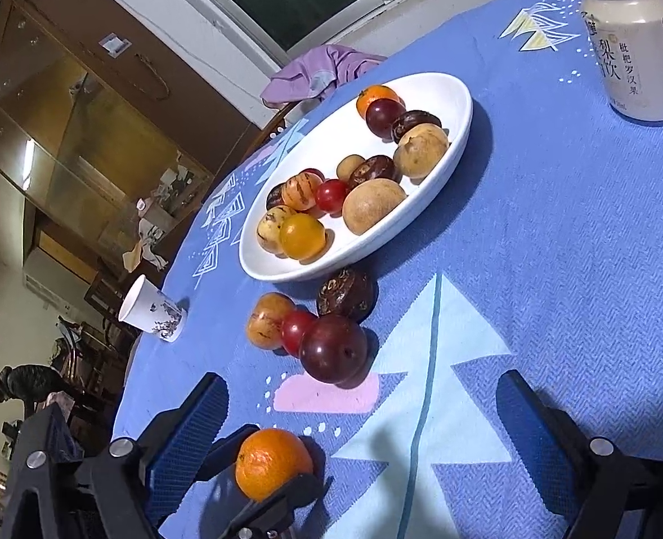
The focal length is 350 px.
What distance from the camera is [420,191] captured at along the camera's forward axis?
0.20m

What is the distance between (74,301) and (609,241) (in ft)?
16.78

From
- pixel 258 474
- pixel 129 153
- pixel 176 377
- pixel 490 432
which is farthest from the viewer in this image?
pixel 129 153

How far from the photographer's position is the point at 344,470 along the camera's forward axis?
0.554 feet

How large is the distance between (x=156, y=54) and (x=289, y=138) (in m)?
1.11

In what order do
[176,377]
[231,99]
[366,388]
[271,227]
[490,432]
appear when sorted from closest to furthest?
[490,432]
[366,388]
[271,227]
[176,377]
[231,99]

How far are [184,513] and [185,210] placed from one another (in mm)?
1232

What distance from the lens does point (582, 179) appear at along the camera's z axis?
0.527 ft

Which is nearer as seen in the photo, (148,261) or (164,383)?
(164,383)

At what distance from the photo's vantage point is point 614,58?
0.399 feet

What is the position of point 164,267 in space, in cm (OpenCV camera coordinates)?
(-78.7, -1.4, 150.0)

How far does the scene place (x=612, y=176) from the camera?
0.15 meters

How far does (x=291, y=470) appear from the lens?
0.16 meters

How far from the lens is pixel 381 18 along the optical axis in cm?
106.1

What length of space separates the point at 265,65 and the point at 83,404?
3.38 metres

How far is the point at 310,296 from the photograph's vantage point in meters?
0.28

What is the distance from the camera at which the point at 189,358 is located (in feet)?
1.25

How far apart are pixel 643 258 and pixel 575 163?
0.273 feet

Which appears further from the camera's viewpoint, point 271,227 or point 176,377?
point 176,377

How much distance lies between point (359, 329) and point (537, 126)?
19.4cm

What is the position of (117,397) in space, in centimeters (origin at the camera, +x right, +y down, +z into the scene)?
(-223.6, 127.5, 289.8)

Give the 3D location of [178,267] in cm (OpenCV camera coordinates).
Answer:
(-29.4, -0.5, 61.7)

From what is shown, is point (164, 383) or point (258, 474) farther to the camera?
point (164, 383)
